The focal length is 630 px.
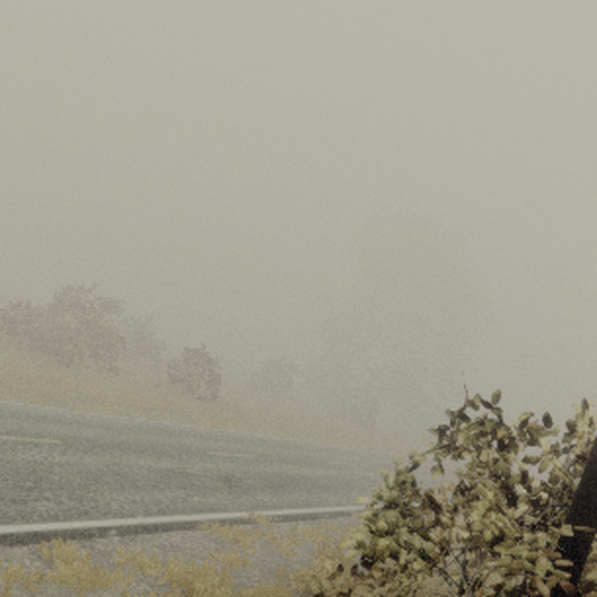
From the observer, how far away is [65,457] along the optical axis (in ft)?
38.4

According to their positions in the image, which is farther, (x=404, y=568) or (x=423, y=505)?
(x=423, y=505)

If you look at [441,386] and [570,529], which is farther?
[441,386]

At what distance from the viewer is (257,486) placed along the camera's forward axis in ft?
45.7

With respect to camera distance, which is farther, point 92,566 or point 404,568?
point 92,566

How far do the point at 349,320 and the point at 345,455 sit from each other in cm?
3111

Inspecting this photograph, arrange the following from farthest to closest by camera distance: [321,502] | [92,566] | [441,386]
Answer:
[441,386], [321,502], [92,566]

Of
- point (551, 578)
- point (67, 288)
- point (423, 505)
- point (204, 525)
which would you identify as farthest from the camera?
point (67, 288)

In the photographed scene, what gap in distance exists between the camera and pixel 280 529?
38.2 ft

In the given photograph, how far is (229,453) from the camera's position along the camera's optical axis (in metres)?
16.9

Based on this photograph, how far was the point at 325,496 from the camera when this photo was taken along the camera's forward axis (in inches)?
597

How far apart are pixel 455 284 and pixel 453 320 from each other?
627cm

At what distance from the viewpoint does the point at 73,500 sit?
377 inches

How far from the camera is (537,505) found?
17.9 ft

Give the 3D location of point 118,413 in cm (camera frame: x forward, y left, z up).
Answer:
(1933, 509, -351)

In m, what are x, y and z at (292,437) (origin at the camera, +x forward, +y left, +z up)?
(26.82, 0.14, -6.04)

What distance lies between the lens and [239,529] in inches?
409
